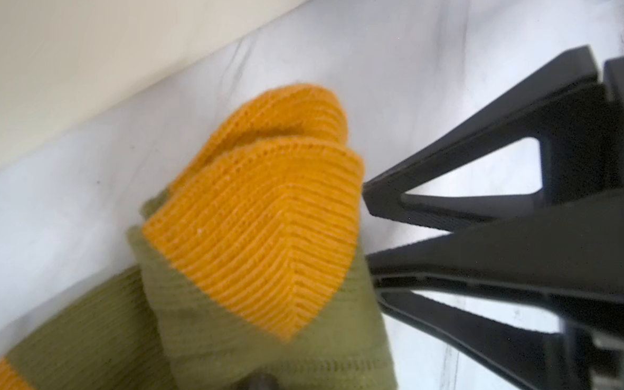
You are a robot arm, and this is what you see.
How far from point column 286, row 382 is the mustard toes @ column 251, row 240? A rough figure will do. Roughly 35 millimetres
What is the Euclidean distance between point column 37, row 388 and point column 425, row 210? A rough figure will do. Roughly 136 millimetres
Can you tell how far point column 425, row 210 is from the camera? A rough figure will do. Roughly 149 millimetres
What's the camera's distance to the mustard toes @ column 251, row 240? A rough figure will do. Roughly 78 millimetres
